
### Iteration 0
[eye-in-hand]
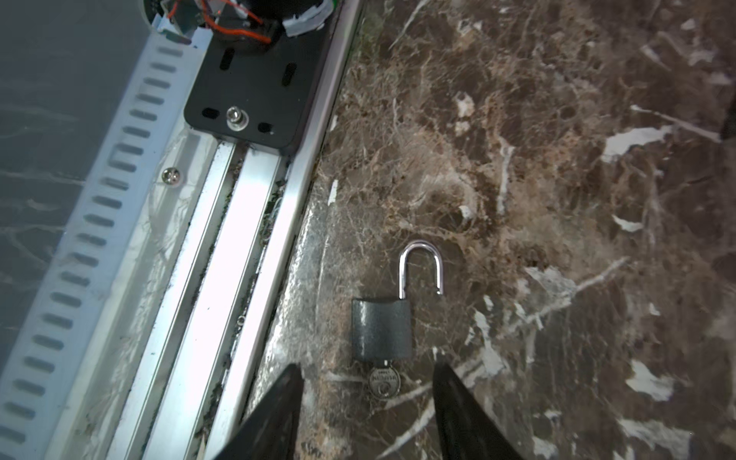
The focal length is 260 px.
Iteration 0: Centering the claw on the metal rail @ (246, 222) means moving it 6.9 cm left and 2.3 cm up.
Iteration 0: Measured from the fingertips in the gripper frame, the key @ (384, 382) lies 1.1 cm right, 4.2 cm down and 2.7 cm forward.

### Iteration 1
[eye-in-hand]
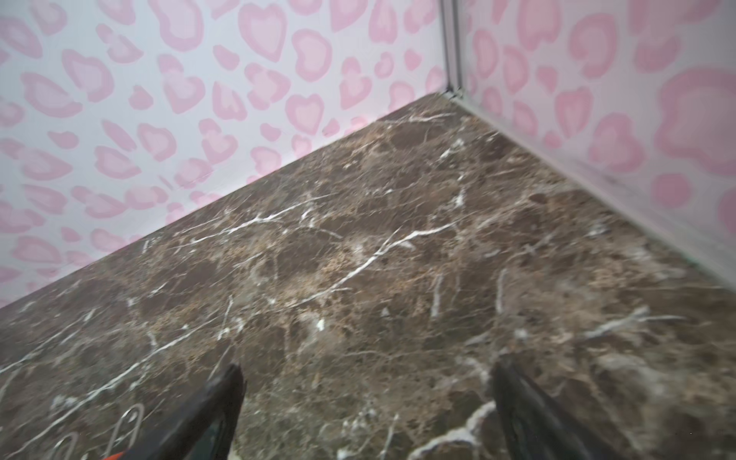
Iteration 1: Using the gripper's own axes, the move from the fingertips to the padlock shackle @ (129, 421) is 24.4 cm left, 19.9 cm down and 9.6 cm forward.
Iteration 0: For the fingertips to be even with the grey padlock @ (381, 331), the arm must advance 3.5 cm.
